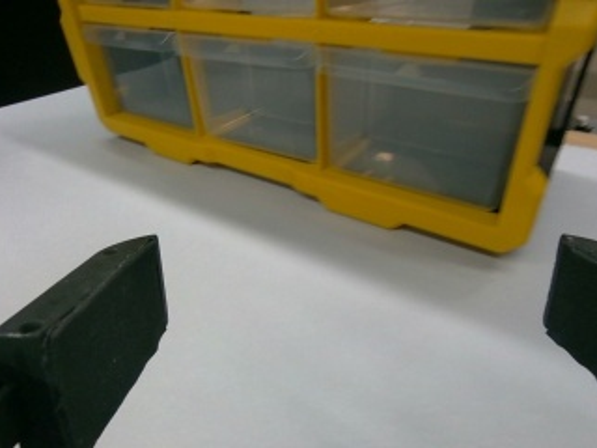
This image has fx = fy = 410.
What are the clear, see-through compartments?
Plastic storage drawers
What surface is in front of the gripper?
It is a plain, pale white surface, like a tabletop.
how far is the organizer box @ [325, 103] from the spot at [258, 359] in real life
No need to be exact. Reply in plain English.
Straight-line distance, the spot at [258, 359] to the organizer box @ [325, 103]: 16 centimetres.
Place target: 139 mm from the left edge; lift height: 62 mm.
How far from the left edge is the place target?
The place target is 139 mm from the left edge.
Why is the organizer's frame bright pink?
The organizer's frame is yellow, not pink.
